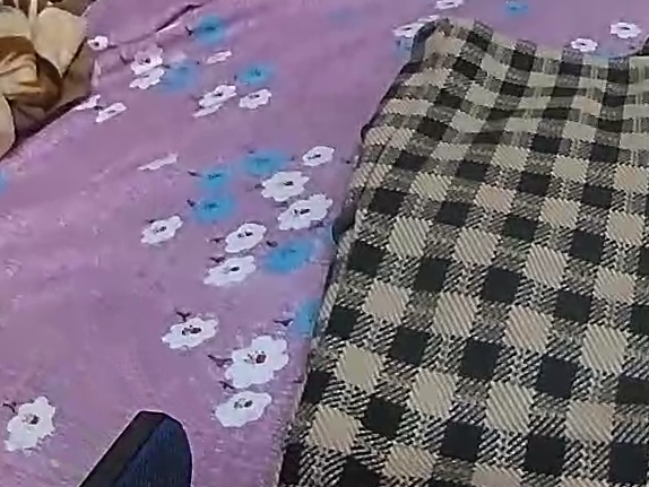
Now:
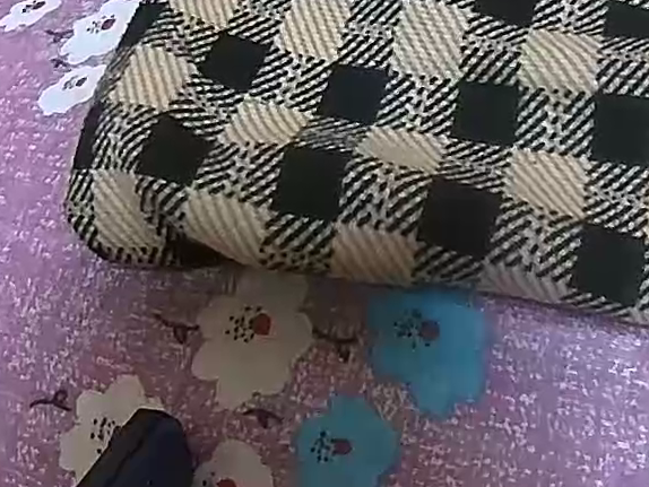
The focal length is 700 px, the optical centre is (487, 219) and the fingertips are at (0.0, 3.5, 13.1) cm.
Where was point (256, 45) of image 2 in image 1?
[395, 406]
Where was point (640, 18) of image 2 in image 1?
[639, 387]
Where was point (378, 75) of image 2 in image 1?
[476, 429]
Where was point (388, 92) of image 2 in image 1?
[483, 440]
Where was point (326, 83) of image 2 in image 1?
[443, 434]
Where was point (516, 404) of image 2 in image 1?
out of view
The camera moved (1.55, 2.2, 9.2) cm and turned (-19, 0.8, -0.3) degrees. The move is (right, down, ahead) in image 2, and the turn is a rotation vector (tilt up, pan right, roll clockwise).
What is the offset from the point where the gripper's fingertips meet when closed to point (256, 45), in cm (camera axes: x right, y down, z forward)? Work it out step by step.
Same point in image 1: (395, 406)
Lens distortion: too large to triangulate
Estimated depth ≈ 13.9 cm
Right of the camera ≈ -4.9 cm
Down from the camera ≈ -3.7 cm
Offset = (right, down, depth) - fingertips = (-4.9, -3.7, 13.9) - (0.0, 3.5, 13.1) = (-4.9, -7.2, 0.8) cm
Is that point where the fingertips would close? no
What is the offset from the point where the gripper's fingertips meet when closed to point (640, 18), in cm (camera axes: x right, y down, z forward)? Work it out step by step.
Same point in image 1: (639, 387)
Lens distortion: too large to triangulate
Estimated depth ≈ 14.1 cm
Right of the camera ≈ 3.2 cm
Down from the camera ≈ -4.2 cm
Offset = (right, down, depth) - fingertips = (3.2, -4.2, 14.1) - (0.0, 3.5, 13.1) = (3.2, -7.7, 1.0) cm
Is that point where the fingertips would close? no
